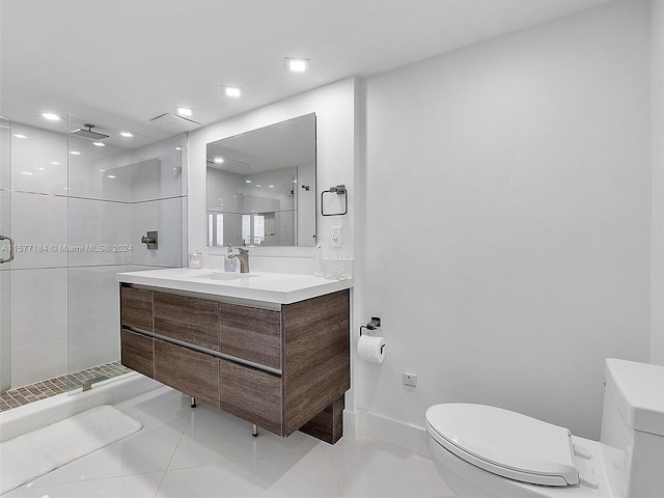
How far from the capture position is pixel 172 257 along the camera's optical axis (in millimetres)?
2834

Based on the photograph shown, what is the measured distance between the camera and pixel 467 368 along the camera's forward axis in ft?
5.39

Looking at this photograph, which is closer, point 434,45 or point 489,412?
point 489,412

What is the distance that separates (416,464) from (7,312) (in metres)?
3.09

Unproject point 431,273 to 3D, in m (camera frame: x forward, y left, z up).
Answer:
(1.75, -0.53, -0.13)

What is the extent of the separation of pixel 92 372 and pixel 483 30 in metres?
3.34

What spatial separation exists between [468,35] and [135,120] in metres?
2.46

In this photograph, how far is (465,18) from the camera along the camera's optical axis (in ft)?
4.72

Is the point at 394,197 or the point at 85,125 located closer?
the point at 394,197

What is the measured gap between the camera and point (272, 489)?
1.52 meters

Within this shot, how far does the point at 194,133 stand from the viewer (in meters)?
2.77

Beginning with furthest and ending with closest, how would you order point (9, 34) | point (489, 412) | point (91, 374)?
point (91, 374) > point (9, 34) > point (489, 412)

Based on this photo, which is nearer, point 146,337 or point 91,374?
point 146,337

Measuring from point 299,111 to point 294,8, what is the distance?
0.76m

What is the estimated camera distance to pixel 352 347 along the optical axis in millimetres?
1946

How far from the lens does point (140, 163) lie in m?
2.85

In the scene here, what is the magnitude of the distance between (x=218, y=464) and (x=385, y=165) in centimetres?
186

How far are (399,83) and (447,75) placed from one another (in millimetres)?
261

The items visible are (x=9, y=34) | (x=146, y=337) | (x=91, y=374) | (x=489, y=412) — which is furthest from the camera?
(x=91, y=374)

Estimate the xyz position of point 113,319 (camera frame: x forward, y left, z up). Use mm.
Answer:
(2648, 1787, -573)

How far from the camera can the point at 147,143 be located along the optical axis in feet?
9.45

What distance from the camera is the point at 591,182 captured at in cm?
137

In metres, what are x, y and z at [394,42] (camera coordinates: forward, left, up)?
(1.61, -0.31, 1.03)
